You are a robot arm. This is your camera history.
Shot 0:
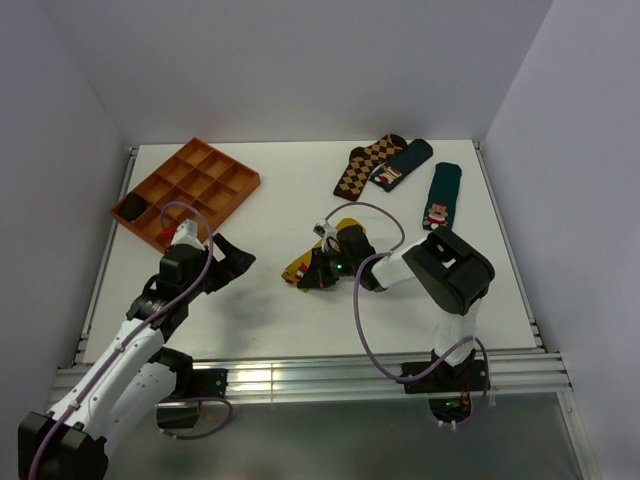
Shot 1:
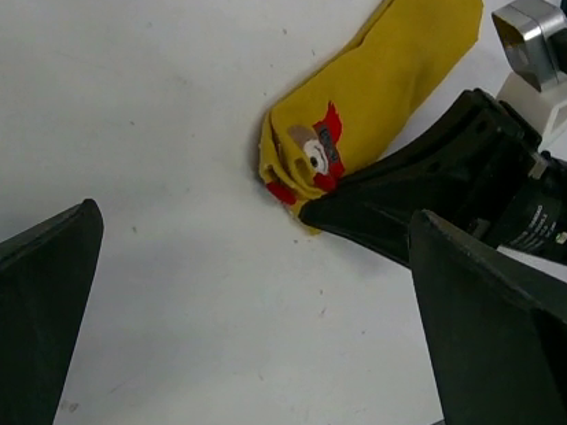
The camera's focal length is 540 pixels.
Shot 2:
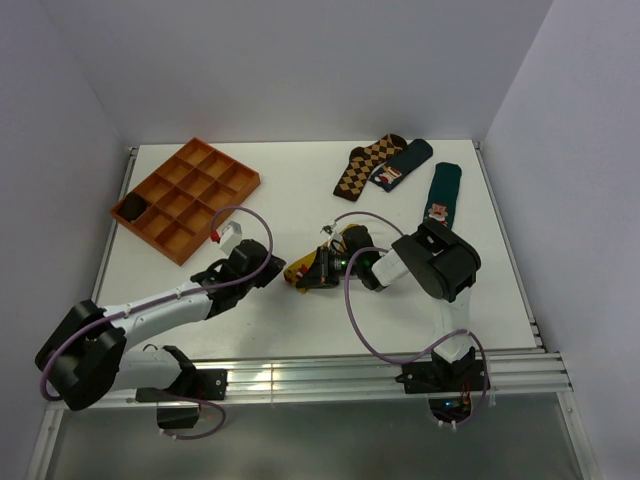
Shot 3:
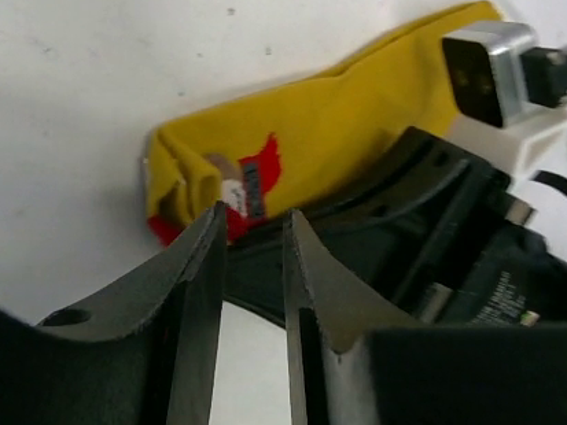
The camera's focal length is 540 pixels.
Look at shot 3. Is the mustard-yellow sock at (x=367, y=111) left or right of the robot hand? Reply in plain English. To reach the mustard-yellow sock at (x=367, y=111), the hand has to go right.
